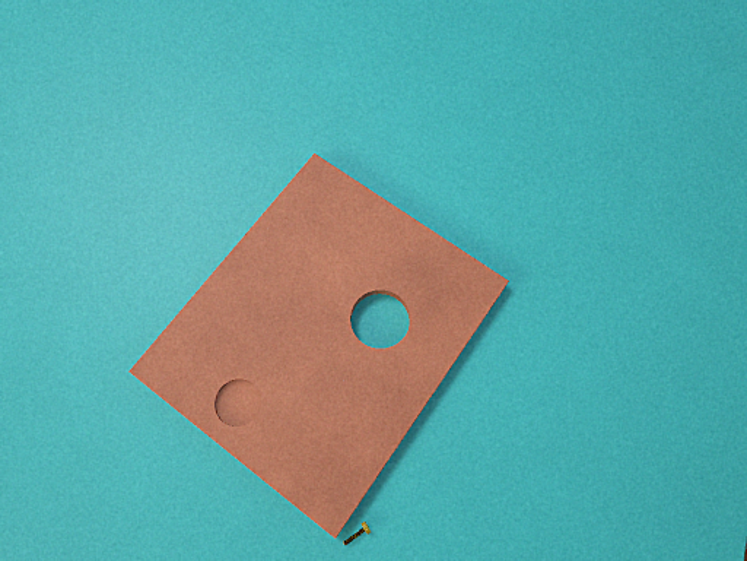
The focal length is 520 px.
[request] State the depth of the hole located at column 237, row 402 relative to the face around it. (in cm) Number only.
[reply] 0.4
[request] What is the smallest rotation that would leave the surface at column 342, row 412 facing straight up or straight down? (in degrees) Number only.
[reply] 0
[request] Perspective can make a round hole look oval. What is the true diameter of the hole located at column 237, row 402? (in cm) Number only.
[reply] 3.0
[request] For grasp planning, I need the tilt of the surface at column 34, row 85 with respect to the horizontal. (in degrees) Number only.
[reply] 0
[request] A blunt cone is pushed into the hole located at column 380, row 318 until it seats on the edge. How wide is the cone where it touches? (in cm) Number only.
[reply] 4.0
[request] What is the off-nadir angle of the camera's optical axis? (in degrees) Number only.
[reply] 17
